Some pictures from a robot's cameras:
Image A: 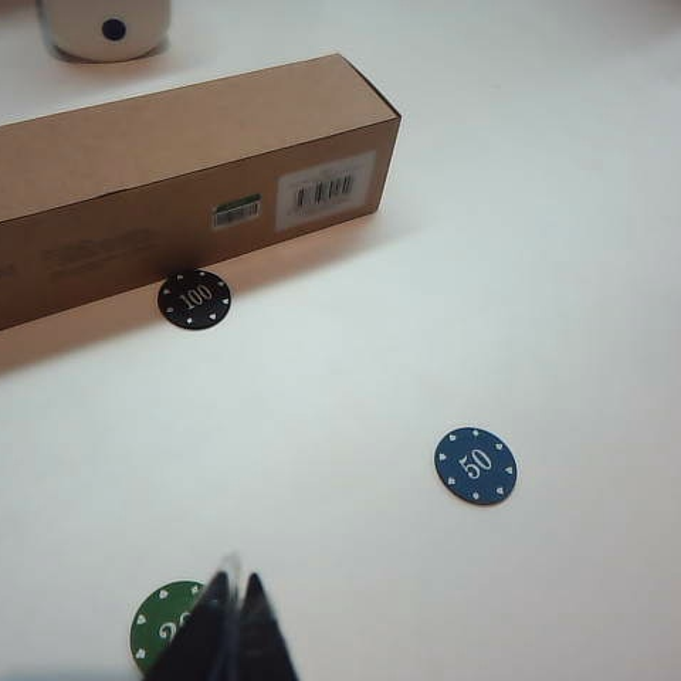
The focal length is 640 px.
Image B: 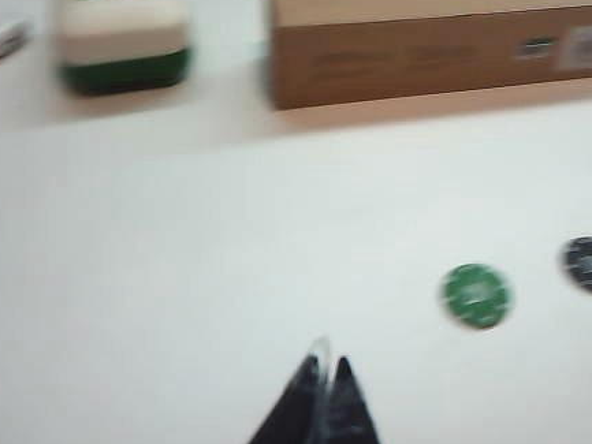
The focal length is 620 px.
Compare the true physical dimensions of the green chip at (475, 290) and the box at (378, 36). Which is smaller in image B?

The green chip.

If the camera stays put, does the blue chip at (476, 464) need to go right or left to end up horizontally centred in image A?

Left.

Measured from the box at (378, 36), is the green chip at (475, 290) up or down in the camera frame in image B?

Down.

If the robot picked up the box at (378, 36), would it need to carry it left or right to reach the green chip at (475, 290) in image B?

Right.

